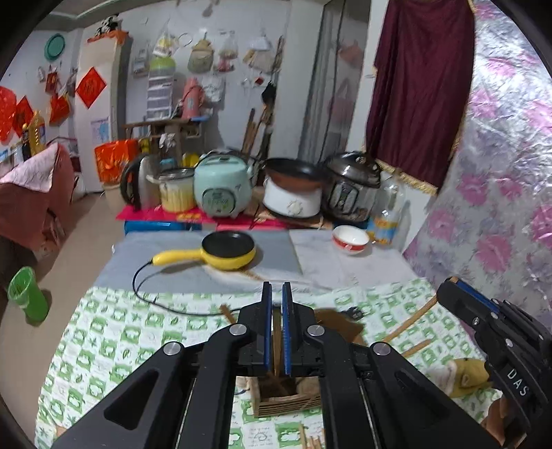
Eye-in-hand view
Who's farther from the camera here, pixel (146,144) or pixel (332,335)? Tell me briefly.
Pixel (146,144) is further.

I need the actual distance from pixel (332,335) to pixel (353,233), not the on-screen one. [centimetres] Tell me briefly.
That's roughly 64.3 cm.

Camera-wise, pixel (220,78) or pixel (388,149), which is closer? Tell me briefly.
Pixel (388,149), it seems.

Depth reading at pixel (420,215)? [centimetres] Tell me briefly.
It's 67.4 cm away.

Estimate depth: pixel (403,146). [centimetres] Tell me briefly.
70.7 cm from the camera.

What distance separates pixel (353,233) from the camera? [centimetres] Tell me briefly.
Approximately 67.4 cm.

